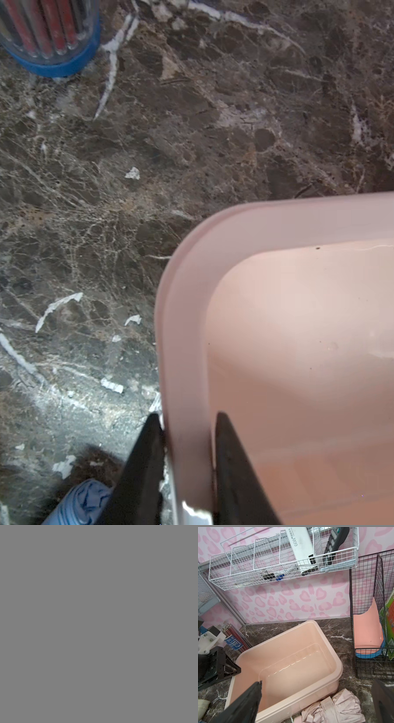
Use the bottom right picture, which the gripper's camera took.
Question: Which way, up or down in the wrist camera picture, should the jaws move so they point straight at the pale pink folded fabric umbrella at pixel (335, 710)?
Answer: down

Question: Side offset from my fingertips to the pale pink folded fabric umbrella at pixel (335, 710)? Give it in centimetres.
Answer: right 5.5 centimetres

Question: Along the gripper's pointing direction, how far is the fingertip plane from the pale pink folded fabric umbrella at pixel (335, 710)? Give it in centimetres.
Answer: 9.4 centimetres

